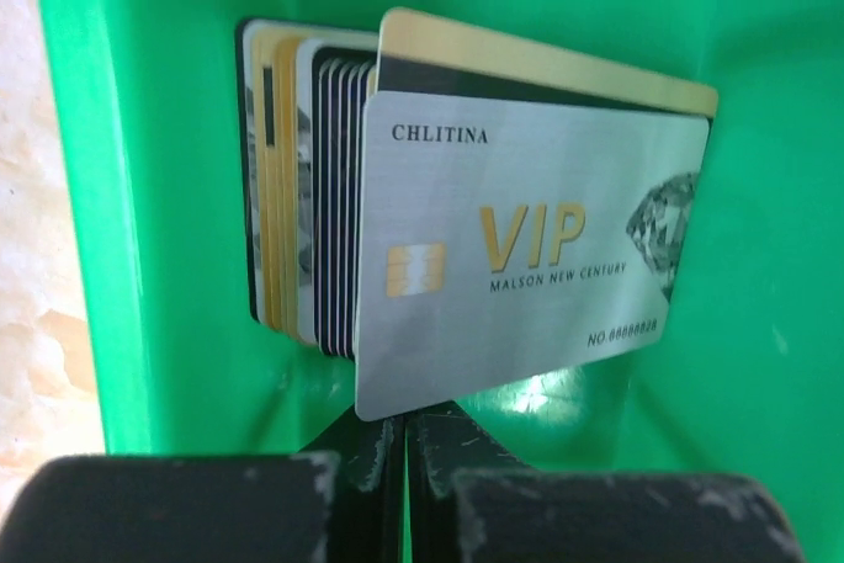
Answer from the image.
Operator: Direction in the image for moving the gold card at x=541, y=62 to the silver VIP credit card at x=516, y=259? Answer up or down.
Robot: down
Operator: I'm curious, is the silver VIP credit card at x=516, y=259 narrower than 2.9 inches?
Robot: yes
